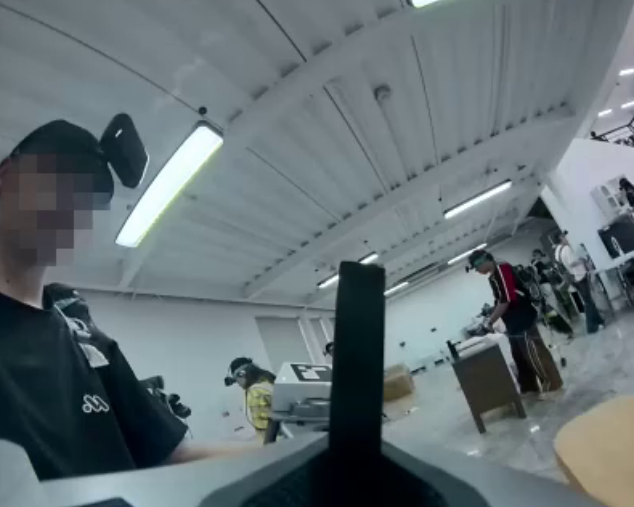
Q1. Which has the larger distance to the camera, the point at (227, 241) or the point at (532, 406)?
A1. The point at (227, 241), I'd say.

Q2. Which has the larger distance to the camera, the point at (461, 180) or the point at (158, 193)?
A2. The point at (461, 180), I'd say.

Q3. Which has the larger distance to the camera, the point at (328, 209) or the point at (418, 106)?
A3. The point at (328, 209), I'd say.

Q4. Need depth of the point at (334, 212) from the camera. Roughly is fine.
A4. Approximately 3.1 m.

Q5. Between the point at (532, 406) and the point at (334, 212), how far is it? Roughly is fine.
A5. Approximately 3.1 m.

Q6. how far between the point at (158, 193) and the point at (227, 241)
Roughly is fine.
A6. Estimated: 1.3 m.

